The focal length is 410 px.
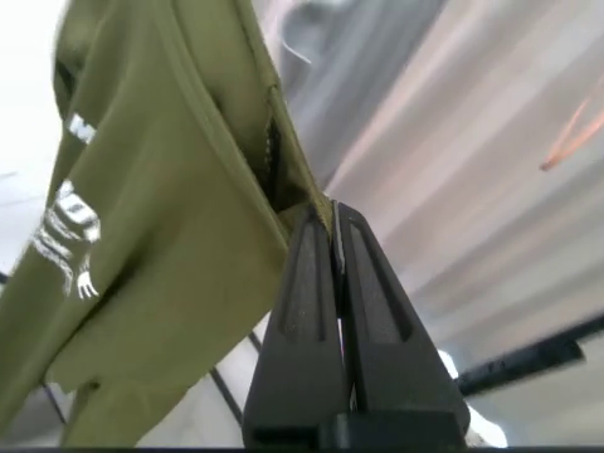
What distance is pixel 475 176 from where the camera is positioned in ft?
3.685

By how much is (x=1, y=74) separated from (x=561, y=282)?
5.533 ft

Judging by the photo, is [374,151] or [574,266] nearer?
[574,266]

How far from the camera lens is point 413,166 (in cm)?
125.2

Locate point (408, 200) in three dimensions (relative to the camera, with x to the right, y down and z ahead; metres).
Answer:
(0.332, -0.081, 1.284)

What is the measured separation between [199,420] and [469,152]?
0.973 metres

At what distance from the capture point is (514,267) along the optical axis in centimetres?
109.8

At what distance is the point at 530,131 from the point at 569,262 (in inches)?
13.12

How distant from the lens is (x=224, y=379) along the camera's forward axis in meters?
1.002

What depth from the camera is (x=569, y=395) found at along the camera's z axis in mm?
1092

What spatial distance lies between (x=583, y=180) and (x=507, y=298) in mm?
360

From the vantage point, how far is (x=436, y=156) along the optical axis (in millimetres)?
1190

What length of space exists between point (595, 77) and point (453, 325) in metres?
0.751

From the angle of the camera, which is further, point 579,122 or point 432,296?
point 432,296

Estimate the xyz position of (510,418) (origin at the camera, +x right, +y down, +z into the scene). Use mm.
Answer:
(633, 585, 1234)

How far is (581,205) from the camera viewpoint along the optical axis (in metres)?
0.960

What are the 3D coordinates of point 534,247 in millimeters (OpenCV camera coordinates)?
(598, 54, 1054)

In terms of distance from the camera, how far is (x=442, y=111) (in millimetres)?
1149

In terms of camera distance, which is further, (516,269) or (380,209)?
(380,209)

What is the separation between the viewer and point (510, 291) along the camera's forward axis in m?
1.106

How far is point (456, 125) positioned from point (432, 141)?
0.275 ft
